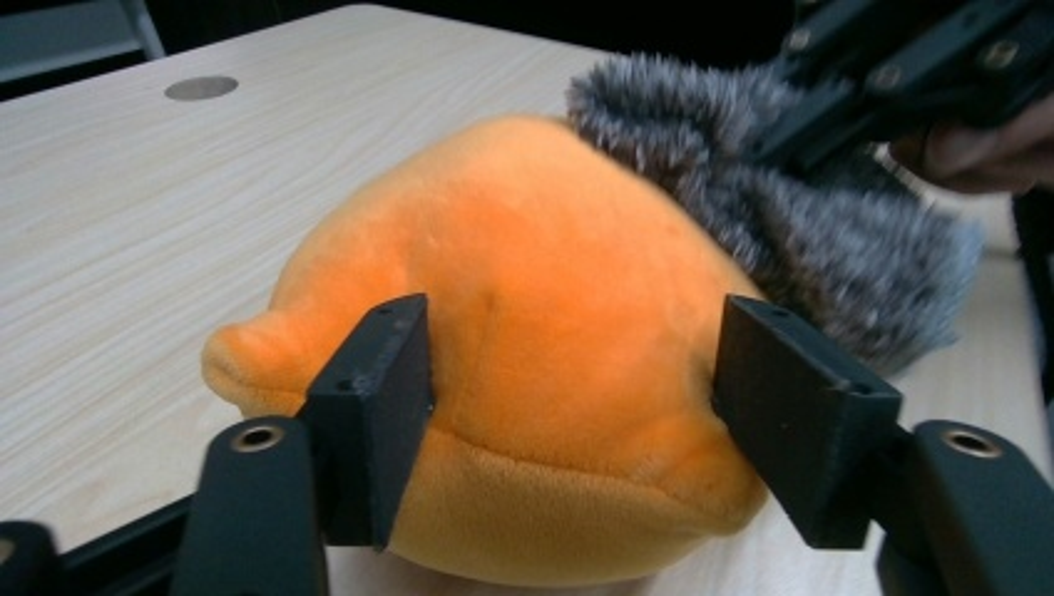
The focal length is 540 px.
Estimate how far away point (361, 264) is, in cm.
9.9
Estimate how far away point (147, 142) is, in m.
0.332
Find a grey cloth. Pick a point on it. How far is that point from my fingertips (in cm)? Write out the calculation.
Where the fingertips would meet: pixel (573, 334), depth ≈ 11.4 cm
Grey cloth: pixel (794, 224), depth ≈ 13.1 cm
Forward = object depth - fingertip depth = 13.1 - 11.4 = 1.7 cm
Right of the fingertips ≈ 5.6 cm
Down from the fingertips ≈ -2.5 cm
Distance = sqrt(forward^2 + right^2 + down^2) = sqrt(1.7^2 + 5.6^2 + (-2.5)^2) = 6.4 cm
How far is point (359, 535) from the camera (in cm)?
6.9
